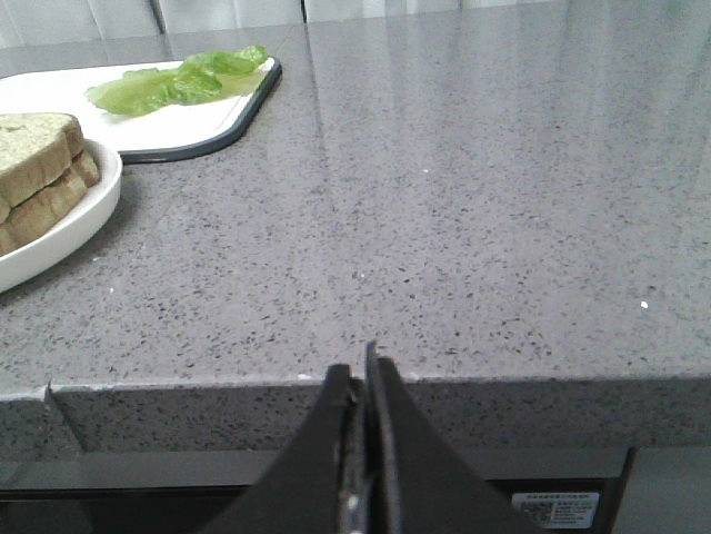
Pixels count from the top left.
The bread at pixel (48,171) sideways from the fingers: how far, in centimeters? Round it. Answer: 17 cm left, roughly.
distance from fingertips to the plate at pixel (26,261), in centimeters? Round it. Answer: roughly 20 cm
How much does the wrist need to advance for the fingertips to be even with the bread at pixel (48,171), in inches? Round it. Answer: The bread at pixel (48,171) is 8 in ahead.
